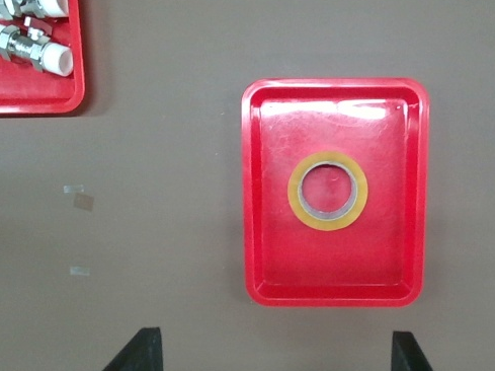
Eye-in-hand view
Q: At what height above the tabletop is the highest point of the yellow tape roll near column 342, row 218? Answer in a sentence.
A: Its top is 4.2 cm up.
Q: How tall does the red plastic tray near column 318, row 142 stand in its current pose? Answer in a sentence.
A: Its top is 3.4 cm up.
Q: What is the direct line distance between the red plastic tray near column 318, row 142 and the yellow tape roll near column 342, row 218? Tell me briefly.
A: Just about 11.9 cm.
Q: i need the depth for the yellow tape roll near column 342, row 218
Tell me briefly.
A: Estimated at 55.9 cm.
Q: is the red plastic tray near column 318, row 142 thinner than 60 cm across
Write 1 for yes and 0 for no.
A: 1
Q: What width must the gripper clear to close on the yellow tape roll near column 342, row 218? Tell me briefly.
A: 11.2 cm wide.
